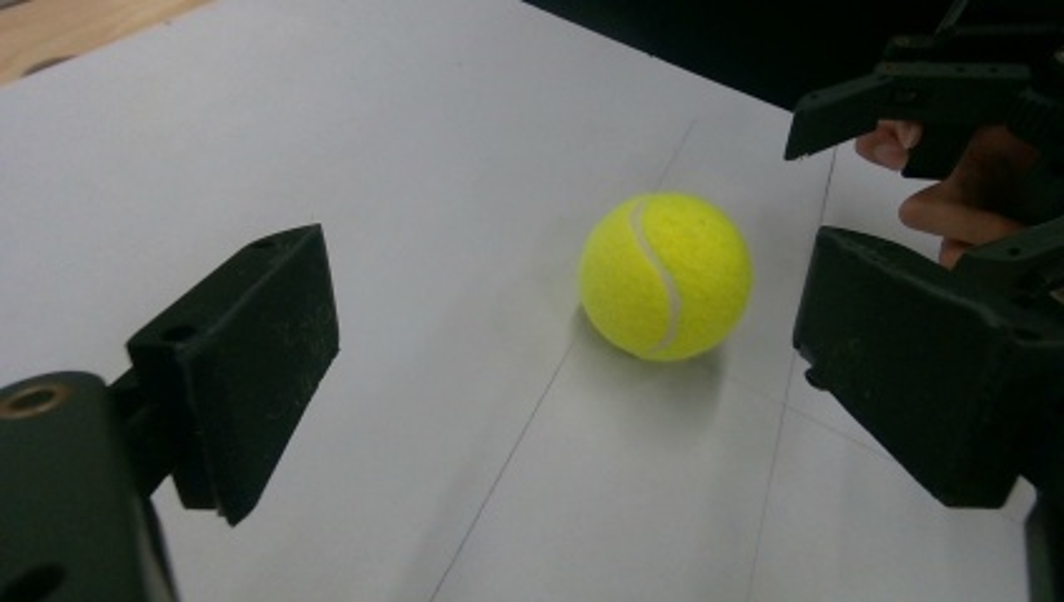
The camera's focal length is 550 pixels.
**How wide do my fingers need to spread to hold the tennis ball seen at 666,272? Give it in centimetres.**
It's about 6.2cm across.

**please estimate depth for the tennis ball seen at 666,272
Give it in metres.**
Roughly 0.188m.

